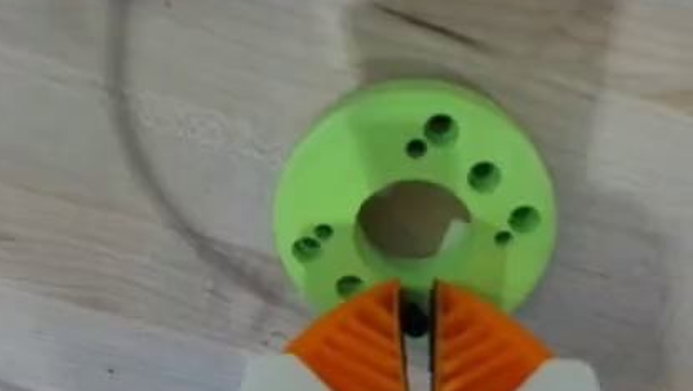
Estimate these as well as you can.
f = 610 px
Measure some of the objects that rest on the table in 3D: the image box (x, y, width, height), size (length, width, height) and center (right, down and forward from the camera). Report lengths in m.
- green ring-shaped disc: [274, 80, 283, 231], [0.086, 0.071, 0.021], [0.022, -0.001, 0.196] m

